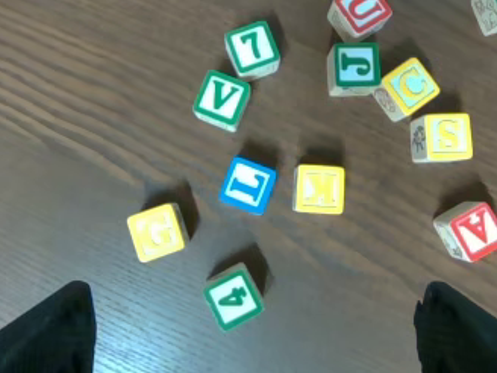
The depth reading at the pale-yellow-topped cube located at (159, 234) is 312 millimetres.
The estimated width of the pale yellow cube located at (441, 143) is 38 millimetres.
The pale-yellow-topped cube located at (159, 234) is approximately 34 millimetres in width.
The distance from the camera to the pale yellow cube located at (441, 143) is 321 millimetres.
